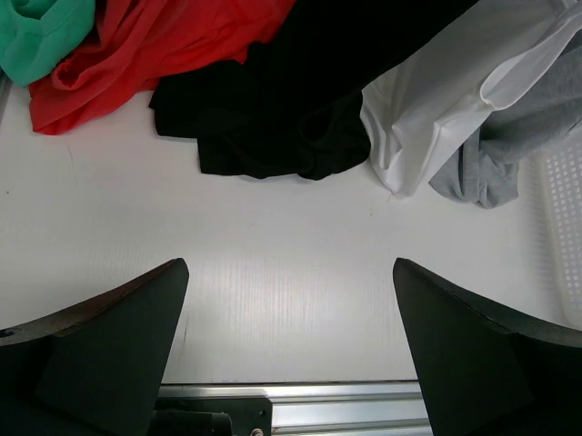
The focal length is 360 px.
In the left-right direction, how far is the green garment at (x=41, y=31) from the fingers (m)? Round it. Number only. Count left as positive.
0.18
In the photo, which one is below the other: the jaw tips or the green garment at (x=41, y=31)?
the jaw tips
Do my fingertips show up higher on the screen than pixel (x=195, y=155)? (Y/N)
N
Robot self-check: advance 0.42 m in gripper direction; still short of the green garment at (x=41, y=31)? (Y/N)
N
